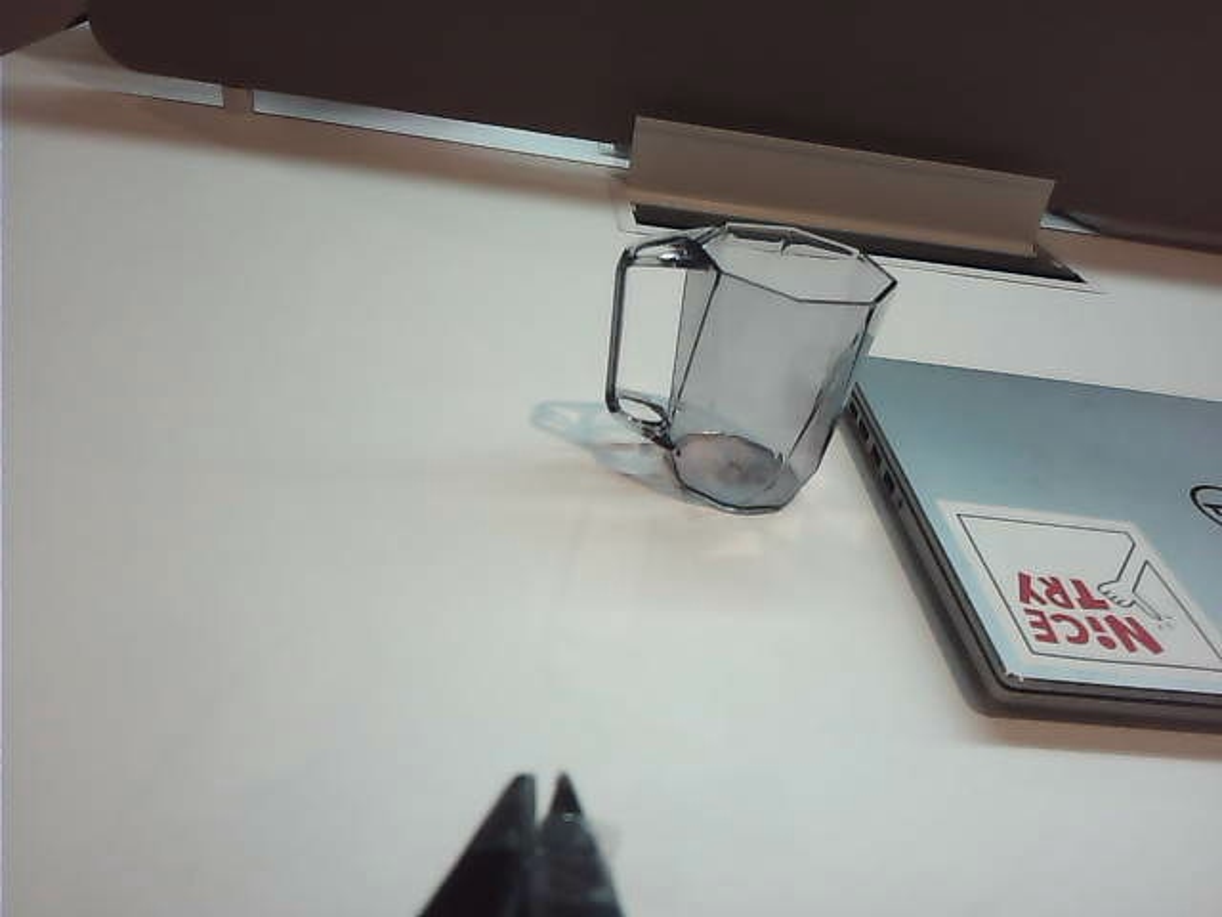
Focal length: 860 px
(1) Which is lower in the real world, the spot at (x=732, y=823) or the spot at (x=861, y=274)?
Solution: spot at (x=732, y=823)
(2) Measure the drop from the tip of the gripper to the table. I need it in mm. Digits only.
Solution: 134
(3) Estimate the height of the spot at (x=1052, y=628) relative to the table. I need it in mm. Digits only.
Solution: 20
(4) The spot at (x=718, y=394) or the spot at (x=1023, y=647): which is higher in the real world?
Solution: spot at (x=718, y=394)
